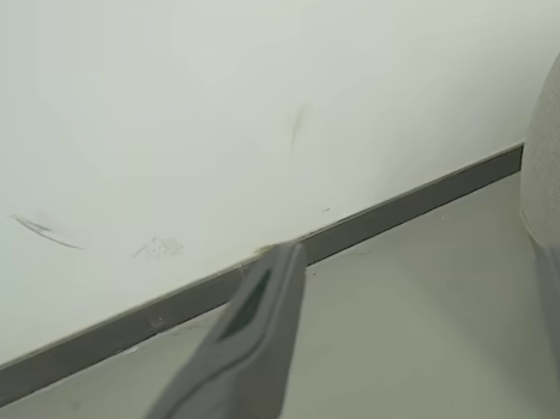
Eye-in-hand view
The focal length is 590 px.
### Assess if the white wall @ 85,4 is at a larger distance from the camera than the dark baseboard @ 145,326.
no

### Quick one: depth of the spot at 90,208? Measure in centimetres.
64.7 centimetres

### What's the length of the vector from the white wall @ 85,4 to the spot at 34,181? Measure in centimetres.
17.3 centimetres

